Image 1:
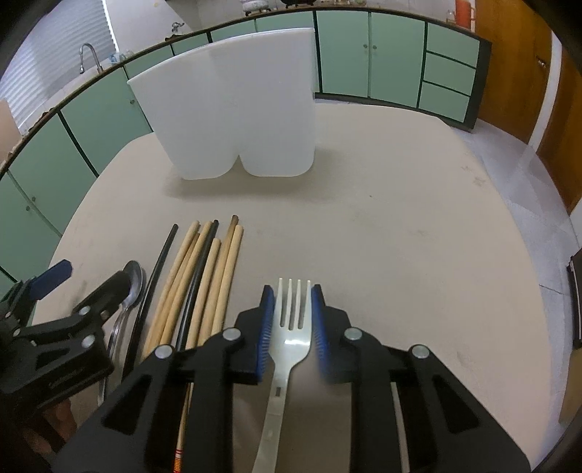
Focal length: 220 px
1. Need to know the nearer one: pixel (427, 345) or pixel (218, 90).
pixel (427, 345)
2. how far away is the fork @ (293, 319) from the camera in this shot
12.1 centimetres
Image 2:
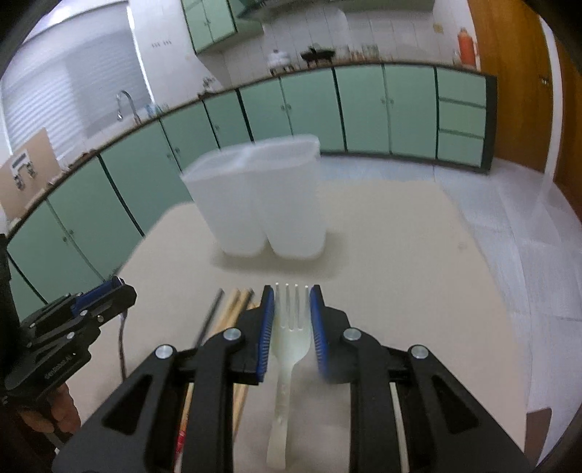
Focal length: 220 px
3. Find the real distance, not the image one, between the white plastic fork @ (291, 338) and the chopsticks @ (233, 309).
13.0 centimetres
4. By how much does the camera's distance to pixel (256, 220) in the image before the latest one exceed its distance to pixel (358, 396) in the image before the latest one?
12.0 centimetres
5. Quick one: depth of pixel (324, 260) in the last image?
25.6 centimetres
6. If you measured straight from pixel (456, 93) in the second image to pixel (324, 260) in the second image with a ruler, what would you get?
157.3 centimetres
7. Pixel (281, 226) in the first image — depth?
16.3 centimetres
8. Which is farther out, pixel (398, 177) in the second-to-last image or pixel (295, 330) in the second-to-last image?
pixel (398, 177) in the second-to-last image
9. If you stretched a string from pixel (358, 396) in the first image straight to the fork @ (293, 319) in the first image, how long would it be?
7.5 centimetres
